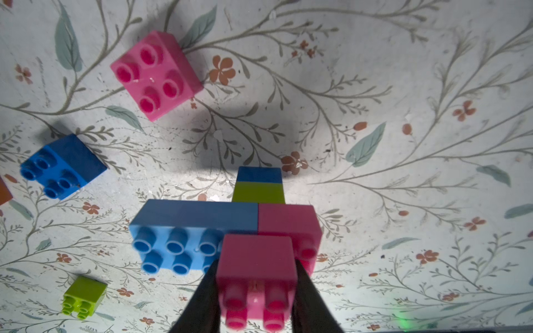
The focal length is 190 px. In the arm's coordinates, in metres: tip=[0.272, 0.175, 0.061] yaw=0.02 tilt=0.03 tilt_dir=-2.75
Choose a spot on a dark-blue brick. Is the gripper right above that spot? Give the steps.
Dark-blue brick: at (61, 167)
Going straight down, the gripper lands at: (260, 269)
Error right in the picture: about -0.133 m
Error up in the picture: about 0.030 m
Picture right, in the arm's axes = (cos(yaw), sin(yaw)) = (cos(0.02), sin(0.02)) = (1.000, 0.020)
Picture up, in the arm's axes = (-sin(yaw), cos(yaw)) = (-0.020, 1.000)
Move = error right * picture right + error up * picture up = -0.133 * (1.000, 0.020) + 0.030 * (-0.020, 1.000) = (-0.134, 0.027) m
Target = tip + move = (0.272, 0.175) + (-0.134, 0.027) = (0.138, 0.202) m
Length of the move = sqrt((-0.134)^2 + 0.027^2) = 0.137 m
Lined up (within 0.02 m)? 0.137 >= 0.02, so no
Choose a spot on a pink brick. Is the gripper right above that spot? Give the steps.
Pink brick: at (257, 260)
Going straight down, the gripper lands at: (260, 269)
Error right in the picture: about -0.001 m
Error up in the picture: about 0.019 m
Picture right, in the arm's axes = (cos(yaw), sin(yaw)) = (cos(0.02), sin(0.02)) = (1.000, 0.020)
Picture up, in the arm's axes = (-sin(yaw), cos(yaw)) = (-0.020, 1.000)
Move = error right * picture right + error up * picture up = -0.001 * (1.000, 0.020) + 0.019 * (-0.020, 1.000) = (-0.001, 0.019) m
Target = tip + move = (0.272, 0.175) + (-0.001, 0.019) = (0.271, 0.194) m
Length of the move = sqrt((-0.001)^2 + 0.019^2) = 0.019 m
Lined up (within 0.02 m)? 0.019 < 0.02, so yes
